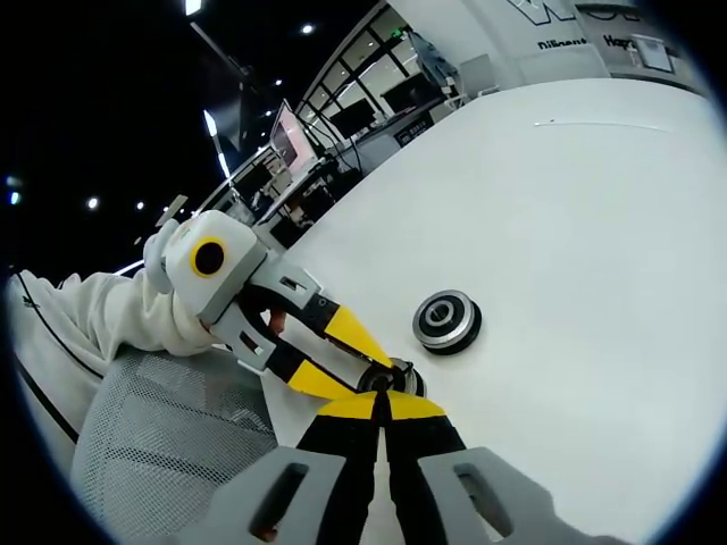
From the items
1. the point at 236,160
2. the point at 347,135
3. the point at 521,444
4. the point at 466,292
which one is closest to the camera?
the point at 521,444

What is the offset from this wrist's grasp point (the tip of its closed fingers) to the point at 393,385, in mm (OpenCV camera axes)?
(6, -1, 1)

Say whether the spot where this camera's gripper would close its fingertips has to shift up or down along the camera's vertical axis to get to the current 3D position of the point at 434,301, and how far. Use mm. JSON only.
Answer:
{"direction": "up", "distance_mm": 47}

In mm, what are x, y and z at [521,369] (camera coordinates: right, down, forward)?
(79, 49, 106)

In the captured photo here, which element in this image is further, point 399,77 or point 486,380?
point 399,77

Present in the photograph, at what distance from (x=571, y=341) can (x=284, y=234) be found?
4.145 meters

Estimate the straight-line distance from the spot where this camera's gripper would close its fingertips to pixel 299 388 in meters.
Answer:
0.049

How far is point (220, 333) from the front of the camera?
0.149 meters

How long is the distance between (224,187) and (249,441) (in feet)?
18.635

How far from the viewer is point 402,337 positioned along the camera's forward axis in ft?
0.577

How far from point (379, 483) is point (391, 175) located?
0.545 meters

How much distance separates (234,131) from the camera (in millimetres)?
666

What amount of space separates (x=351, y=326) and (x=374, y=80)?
437.9 centimetres

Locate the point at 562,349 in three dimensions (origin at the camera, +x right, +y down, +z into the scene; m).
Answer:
(0.101, 0.038, 0.096)

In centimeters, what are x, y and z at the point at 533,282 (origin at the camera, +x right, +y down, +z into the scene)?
(10.6, 0.2, 13.6)

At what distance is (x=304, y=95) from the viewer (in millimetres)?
3777

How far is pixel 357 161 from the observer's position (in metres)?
2.414

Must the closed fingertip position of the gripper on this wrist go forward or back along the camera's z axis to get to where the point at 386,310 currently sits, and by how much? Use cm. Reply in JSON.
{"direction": "forward", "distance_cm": 8.3}

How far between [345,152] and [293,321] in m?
2.589

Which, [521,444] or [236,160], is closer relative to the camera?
[521,444]

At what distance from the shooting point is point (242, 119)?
56.4 centimetres

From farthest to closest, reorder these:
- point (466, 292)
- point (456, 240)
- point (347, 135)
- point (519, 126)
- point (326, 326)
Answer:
point (347, 135) → point (519, 126) → point (456, 240) → point (466, 292) → point (326, 326)

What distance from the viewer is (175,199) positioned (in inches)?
135.71

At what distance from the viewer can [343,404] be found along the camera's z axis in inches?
3.42

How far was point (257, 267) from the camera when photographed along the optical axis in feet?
0.568

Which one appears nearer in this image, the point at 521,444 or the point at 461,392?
the point at 521,444

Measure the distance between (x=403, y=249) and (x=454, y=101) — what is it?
2384mm
